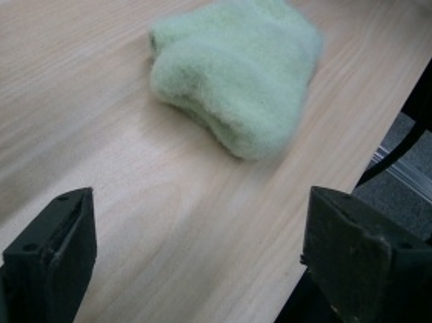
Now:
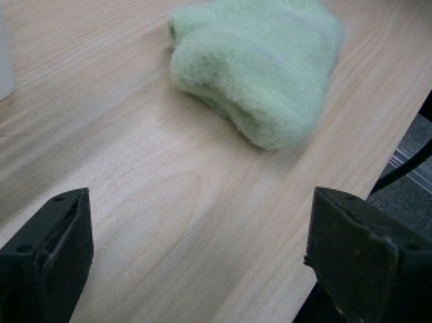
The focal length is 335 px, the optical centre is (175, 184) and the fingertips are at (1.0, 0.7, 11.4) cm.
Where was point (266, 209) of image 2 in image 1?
[245, 218]
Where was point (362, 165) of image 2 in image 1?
[339, 173]
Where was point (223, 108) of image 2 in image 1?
[203, 118]
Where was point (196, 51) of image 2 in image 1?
[174, 64]
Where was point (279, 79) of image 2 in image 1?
[256, 91]
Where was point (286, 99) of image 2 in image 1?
[264, 110]
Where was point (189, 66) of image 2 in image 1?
[168, 79]
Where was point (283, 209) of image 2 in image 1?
[262, 218]
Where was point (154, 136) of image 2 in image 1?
[134, 147]
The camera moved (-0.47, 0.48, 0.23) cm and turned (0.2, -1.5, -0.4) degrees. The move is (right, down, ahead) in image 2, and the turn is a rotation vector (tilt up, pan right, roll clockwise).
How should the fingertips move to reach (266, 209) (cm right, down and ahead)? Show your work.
Match in image 1: (245, 218)
Lens distortion: small
With the camera's turn undone = (245, 218) rotated by (-0.2, 1.5, 0.4) degrees = (254, 220)
Parallax in x = 254 - 266 = -12 px
Pixels from centre = 254 - 175 = 79 px
Depth = (focal length * move right - pixels from centre * move ahead) / parallax = (335 * (-0.47) - 79 * 0.23) / (-12) = (-157.45 - 18.17) / (-12) = -175.62 / (-12) = 14.6 cm
Right of the camera = (x - centre x) * depth / focal length = (266 - 175) * 14.6 / 335 = 4.0 cm
Down from the camera = (y - centre y) * depth / focal length = (209 - 184) * 14.6 / 335 = 1.1 cm
From the fingertips = (right, down, depth) - fingertips = (4.0, 1.1, 14.6) - (1.0, 0.7, 11.4) = (3.0, 0.4, 3.2) cm
Between the fingers? no
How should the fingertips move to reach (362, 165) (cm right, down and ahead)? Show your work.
Match in image 1: (339, 173)
Lens distortion: small
With the camera's turn undone = (339, 173) rotated by (-0.2, 1.5, 0.4) degrees = (350, 175)
Parallax in x = 350 - 362 = -12 px
Pixels from centre = 350 - 175 = 175 px
Depth = (focal length * move right - pixels from centre * move ahead) / parallax = (335 * (-0.47) - 175 * 0.23) / (-12) = (-157.45 - 40.25) / (-12) = -197.7 / (-12) = 16.5 cm
Right of the camera = (x - centre x) * depth / focal length = (362 - 175) * 16.5 / 335 = 9.2 cm
Down from the camera = (y - centre y) * depth / focal length = (165 - 184) * 16.5 / 335 = -0.9 cm
From the fingertips = (right, down, depth) - fingertips = (9.2, -0.9, 16.5) - (1.0, 0.7, 11.4) = (8.2, -1.6, 5.1) cm
Between the fingers? no
